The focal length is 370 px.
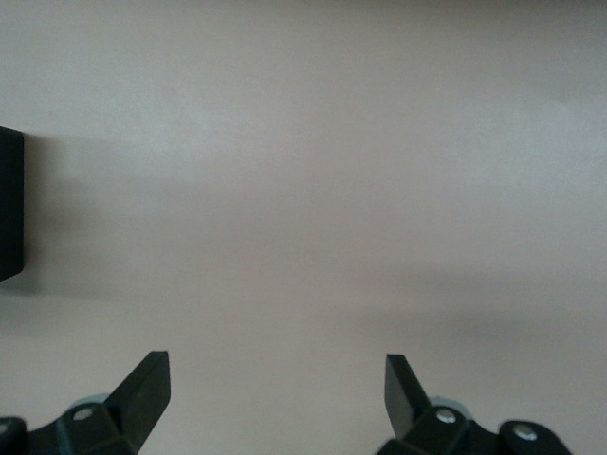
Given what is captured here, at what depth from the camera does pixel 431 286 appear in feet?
1.888

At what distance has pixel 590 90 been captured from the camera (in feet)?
1.751

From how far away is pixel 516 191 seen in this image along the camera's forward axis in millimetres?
554

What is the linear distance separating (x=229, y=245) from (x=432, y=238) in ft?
1.032

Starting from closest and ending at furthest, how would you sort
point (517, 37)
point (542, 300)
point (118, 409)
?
point (118, 409) < point (517, 37) < point (542, 300)

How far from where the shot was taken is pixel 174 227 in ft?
1.872

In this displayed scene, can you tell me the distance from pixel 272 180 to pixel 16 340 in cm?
49.9

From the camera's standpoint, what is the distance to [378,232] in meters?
0.566

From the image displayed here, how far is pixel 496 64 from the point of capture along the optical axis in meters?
0.531

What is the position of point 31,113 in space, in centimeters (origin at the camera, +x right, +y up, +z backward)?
(-41.6, 17.6, -55.1)

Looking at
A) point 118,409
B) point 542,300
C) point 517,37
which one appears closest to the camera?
point 118,409

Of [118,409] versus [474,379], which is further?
[474,379]

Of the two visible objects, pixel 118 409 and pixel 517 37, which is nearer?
pixel 118 409

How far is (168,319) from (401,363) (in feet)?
1.747

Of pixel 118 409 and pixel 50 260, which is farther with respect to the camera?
pixel 50 260

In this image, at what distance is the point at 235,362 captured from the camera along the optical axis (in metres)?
0.597

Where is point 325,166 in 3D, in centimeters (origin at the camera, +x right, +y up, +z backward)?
(3.0, 9.4, -55.4)

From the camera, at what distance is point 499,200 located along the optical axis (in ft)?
1.825

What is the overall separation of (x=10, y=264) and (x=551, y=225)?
830mm

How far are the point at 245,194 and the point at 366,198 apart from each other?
18.5cm

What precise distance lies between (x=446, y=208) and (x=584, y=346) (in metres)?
0.322

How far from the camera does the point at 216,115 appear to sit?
1.796 ft

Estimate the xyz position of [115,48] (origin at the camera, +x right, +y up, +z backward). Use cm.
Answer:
(-28.2, 26.7, -53.7)
